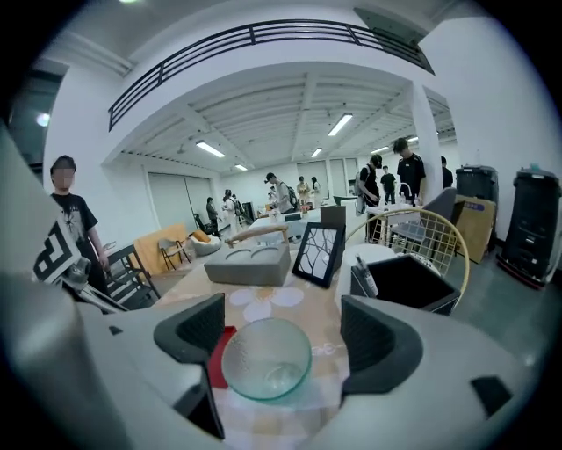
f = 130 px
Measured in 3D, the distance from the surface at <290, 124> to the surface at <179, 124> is 2.42 m.
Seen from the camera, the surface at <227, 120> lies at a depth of 2.12 m.
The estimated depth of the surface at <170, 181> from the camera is 3.04 m.
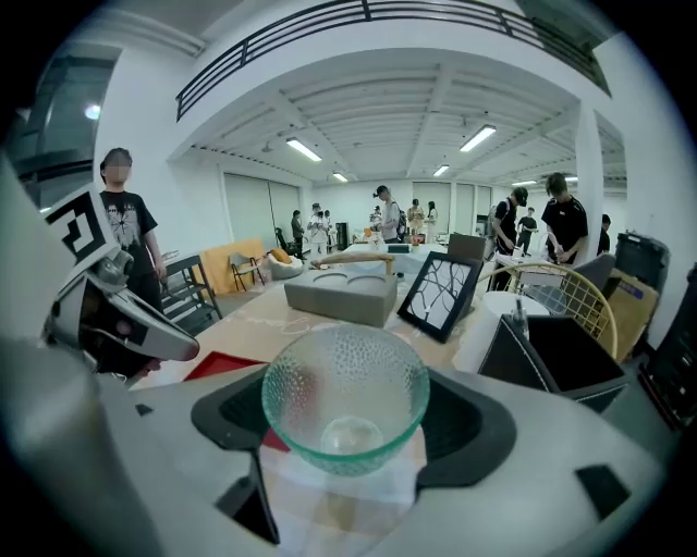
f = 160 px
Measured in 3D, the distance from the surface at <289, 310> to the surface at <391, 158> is 5.00 m.
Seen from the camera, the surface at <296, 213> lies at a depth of 4.27 m.
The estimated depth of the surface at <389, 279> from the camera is 0.35 m.
